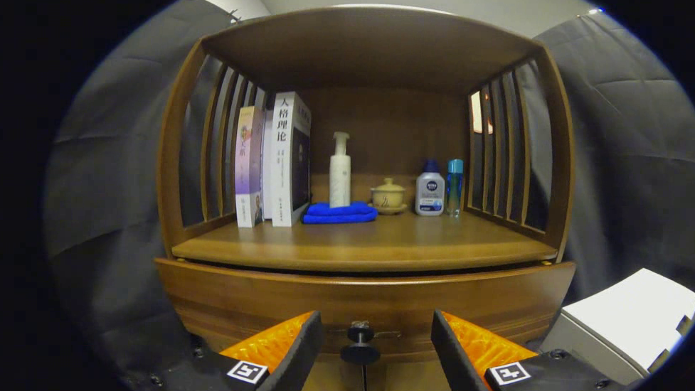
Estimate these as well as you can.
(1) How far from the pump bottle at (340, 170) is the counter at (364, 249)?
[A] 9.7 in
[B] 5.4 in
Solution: [A] 9.7 in
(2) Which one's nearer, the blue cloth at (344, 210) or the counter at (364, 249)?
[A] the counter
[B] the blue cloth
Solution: [A] the counter
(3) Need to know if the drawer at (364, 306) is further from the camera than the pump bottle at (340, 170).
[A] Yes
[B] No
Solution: [B] No
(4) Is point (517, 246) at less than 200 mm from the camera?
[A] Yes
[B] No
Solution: [B] No
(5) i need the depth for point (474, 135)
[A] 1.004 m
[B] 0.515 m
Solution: [B] 0.515 m
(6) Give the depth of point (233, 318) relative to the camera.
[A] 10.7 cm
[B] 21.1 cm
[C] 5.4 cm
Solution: [B] 21.1 cm
